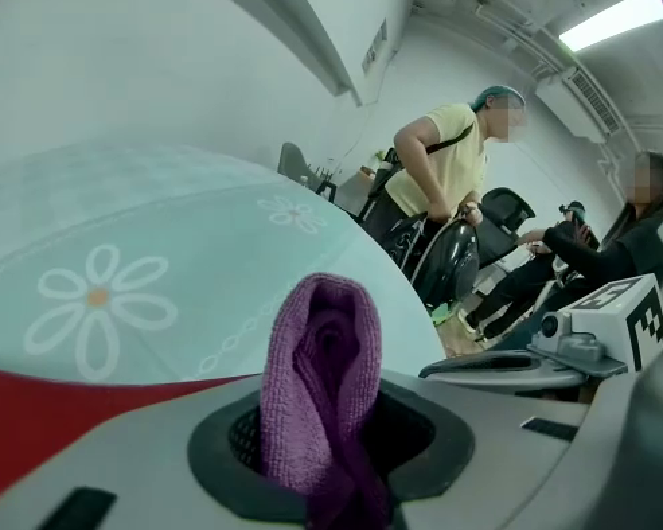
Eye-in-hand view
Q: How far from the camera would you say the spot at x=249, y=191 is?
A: 414 millimeters
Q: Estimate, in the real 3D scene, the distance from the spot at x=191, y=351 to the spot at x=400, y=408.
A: 160 millimeters
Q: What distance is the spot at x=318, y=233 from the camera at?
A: 397 millimeters
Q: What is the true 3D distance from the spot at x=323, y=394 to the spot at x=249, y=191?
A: 437 millimeters
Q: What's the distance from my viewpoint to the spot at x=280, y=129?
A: 1210 millimeters
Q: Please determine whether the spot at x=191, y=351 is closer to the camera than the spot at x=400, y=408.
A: No
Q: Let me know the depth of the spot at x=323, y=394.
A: 79 millimeters
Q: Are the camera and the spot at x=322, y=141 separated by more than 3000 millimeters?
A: No
